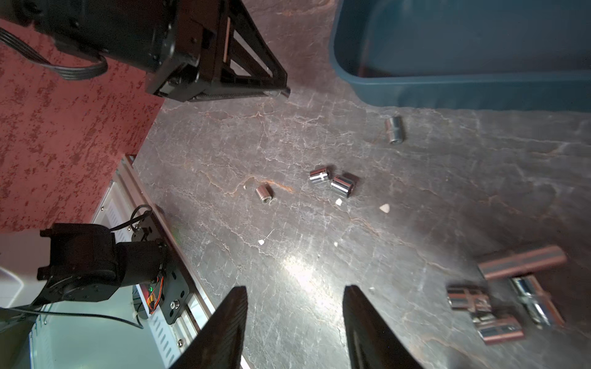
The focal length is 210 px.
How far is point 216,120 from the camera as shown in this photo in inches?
14.74

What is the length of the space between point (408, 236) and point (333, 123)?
0.475 ft

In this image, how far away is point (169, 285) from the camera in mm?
336

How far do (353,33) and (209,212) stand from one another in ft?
1.002

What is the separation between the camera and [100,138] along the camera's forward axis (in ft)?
1.580

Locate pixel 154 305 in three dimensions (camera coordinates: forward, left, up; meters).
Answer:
(0.342, 0.226, -0.192)

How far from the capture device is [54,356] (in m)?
0.503

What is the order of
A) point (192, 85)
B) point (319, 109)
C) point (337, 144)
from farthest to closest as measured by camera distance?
1. point (319, 109)
2. point (337, 144)
3. point (192, 85)

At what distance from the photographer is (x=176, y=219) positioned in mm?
376

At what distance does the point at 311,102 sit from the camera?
28.2cm

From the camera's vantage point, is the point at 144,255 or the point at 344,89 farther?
the point at 144,255

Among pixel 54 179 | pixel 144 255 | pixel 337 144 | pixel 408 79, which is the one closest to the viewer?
pixel 408 79

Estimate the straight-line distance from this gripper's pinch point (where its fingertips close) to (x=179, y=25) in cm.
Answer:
13.7

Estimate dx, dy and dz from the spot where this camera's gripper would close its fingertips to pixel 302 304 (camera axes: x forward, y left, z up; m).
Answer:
(0.141, -0.012, -0.081)

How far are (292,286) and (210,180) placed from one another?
210 millimetres

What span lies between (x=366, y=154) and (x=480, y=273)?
0.450 feet

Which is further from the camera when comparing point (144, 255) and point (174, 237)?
point (174, 237)

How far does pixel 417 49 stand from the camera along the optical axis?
22.4cm

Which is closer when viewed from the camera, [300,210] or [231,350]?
[231,350]

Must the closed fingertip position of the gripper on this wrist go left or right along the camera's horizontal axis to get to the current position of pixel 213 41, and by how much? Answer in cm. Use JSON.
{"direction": "left", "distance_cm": 4.7}

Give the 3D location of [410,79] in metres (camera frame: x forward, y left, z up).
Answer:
(0.160, -0.092, 0.073)

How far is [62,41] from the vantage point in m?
0.108

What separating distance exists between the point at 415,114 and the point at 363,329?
0.209 metres

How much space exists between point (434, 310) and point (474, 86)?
0.561 feet

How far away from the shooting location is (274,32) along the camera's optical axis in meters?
0.344

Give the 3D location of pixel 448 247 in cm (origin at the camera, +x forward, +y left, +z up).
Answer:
(18.3, -13.9, -5.6)

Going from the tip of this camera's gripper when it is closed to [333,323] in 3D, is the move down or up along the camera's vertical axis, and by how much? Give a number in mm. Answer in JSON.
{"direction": "down", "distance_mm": 89}
